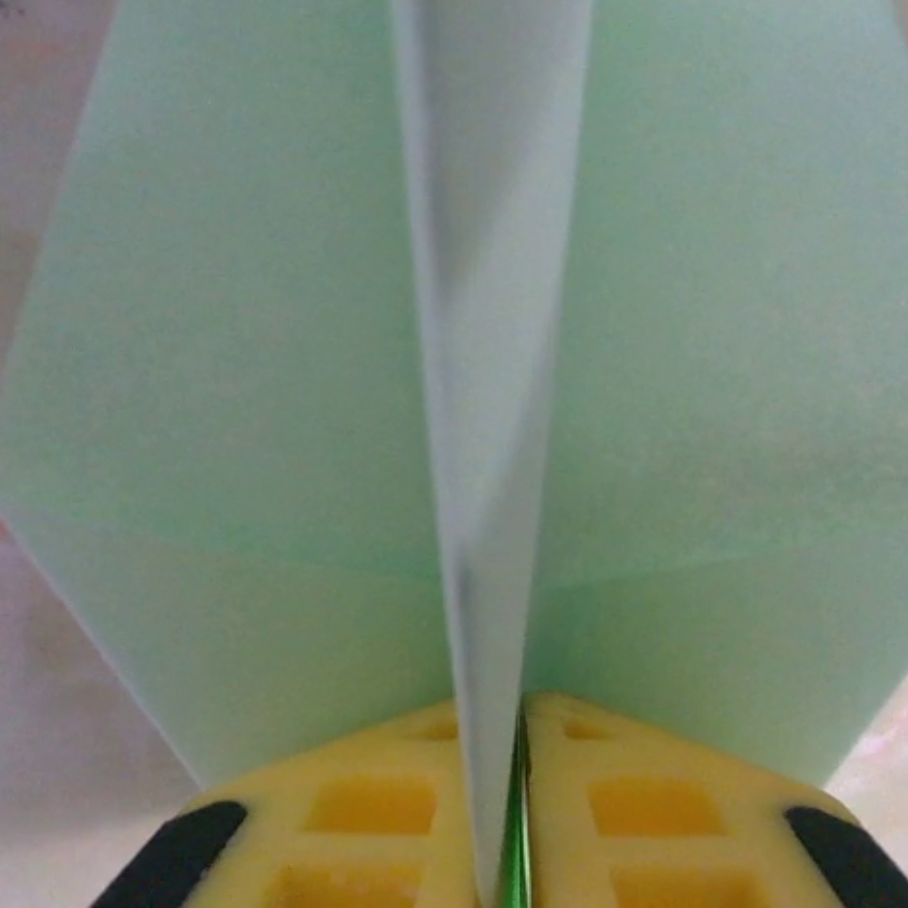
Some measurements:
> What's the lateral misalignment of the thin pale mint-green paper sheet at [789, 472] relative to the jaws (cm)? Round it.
Right 3 centimeters.
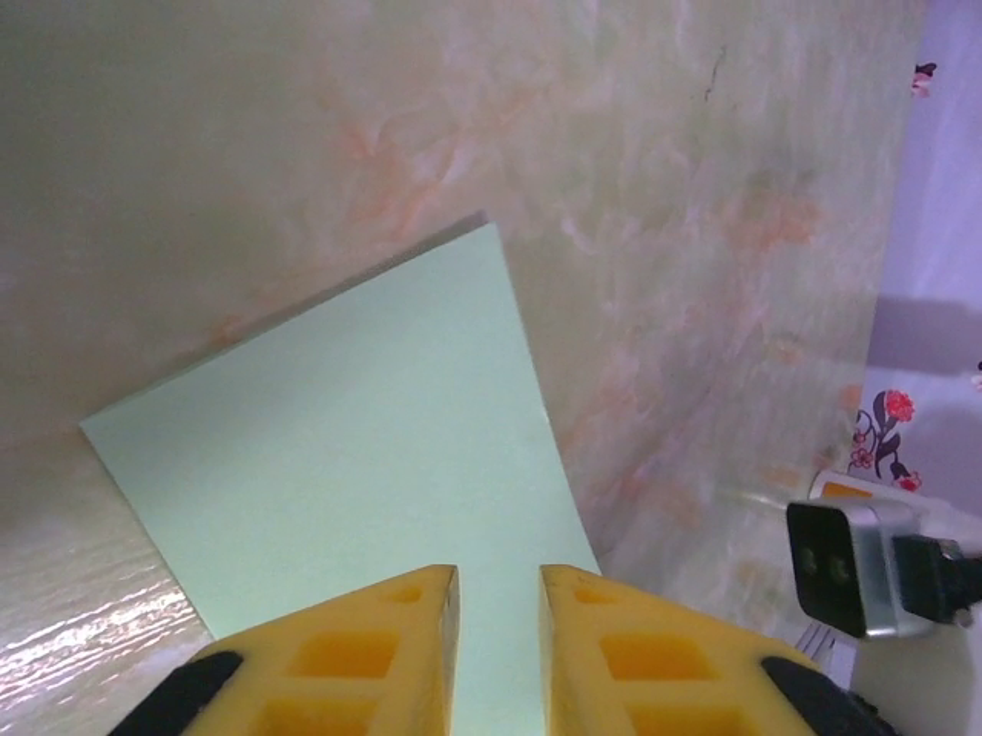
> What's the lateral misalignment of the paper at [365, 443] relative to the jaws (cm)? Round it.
Left 3 centimeters.
